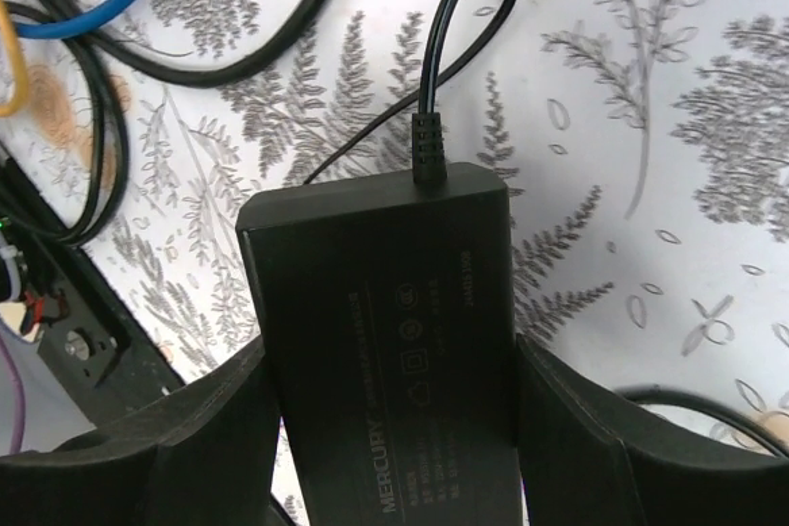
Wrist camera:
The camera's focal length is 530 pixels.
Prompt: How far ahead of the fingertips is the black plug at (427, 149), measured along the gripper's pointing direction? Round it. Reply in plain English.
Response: The along-axis distance from the fingertips to the black plug at (427, 149) works out to 2 centimetres.

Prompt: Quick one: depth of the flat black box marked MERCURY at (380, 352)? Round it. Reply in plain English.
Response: The flat black box marked MERCURY at (380, 352) appears at a camera distance of 12 centimetres.

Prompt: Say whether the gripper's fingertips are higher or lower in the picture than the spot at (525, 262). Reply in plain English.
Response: The gripper's fingertips are lower in the picture.

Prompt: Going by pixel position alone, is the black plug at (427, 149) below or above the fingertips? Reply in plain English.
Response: In the picture, the black plug at (427, 149) is above the fingertips.

